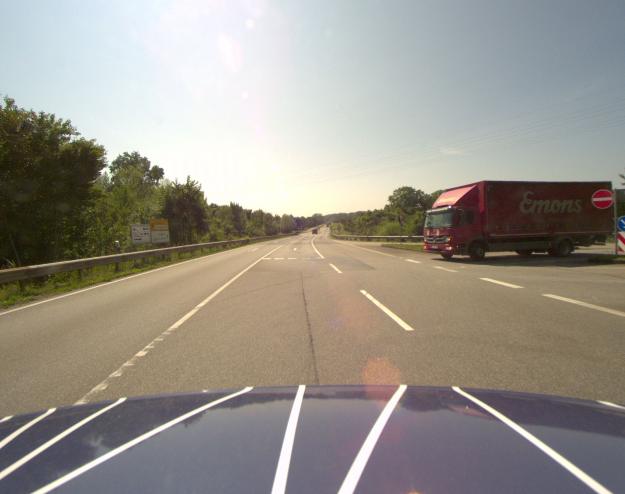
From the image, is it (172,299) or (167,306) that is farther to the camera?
(172,299)

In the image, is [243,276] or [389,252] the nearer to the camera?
[243,276]

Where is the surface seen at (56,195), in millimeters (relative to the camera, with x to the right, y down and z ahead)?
(-12432, -2474, 13930)

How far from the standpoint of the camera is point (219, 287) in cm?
898

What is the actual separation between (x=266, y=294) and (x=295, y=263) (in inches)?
274

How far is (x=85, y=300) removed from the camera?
729 cm

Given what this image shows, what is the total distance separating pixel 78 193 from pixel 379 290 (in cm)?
1704

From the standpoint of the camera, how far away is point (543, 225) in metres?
14.3

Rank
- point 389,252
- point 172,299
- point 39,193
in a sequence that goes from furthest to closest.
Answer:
point 389,252
point 39,193
point 172,299

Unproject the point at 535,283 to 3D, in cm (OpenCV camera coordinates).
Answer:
(633, 101, 880)

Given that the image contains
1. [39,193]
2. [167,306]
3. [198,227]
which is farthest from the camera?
[198,227]

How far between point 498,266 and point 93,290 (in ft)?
47.2

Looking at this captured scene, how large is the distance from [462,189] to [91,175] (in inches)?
707

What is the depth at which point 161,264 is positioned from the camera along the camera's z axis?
46.5 ft

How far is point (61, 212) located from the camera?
50.3 ft

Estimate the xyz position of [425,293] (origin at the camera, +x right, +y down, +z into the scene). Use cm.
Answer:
(282, 116, 770)

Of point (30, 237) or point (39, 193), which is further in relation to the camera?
point (30, 237)

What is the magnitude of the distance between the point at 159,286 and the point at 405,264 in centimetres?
994

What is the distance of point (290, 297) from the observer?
297 inches

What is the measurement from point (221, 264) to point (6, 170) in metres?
9.06

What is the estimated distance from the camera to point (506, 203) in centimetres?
1378

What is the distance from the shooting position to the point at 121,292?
8294 mm

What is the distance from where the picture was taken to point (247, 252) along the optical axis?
906 inches
